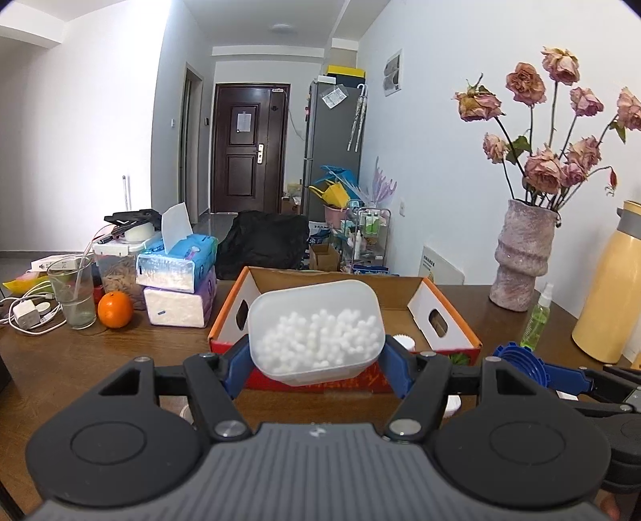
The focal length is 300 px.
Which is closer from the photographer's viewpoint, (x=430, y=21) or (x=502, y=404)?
(x=502, y=404)

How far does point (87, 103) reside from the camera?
183.7 cm

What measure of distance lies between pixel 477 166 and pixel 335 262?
4.599 ft

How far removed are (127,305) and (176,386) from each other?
1.337 feet

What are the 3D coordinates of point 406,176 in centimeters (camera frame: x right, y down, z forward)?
(56.5, -58.6, 182.7)

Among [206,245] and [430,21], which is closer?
[206,245]

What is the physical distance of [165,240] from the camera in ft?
1.280

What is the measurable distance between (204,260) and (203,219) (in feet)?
13.053

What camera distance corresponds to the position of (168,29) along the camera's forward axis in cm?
183.3

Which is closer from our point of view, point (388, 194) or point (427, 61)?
point (427, 61)

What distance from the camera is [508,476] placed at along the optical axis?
0.123 ft

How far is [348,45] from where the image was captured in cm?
289.5

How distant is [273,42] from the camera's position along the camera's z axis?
10.950ft

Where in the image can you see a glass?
[73, 293]

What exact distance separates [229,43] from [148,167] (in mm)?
2629

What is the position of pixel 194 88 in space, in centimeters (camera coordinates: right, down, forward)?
(-166.4, -238.4, 323.6)

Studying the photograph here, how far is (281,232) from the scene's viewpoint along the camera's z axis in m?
1.715

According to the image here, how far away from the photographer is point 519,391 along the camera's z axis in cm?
7.4

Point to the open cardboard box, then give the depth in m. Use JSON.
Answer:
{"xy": [440, 309], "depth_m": 0.442}
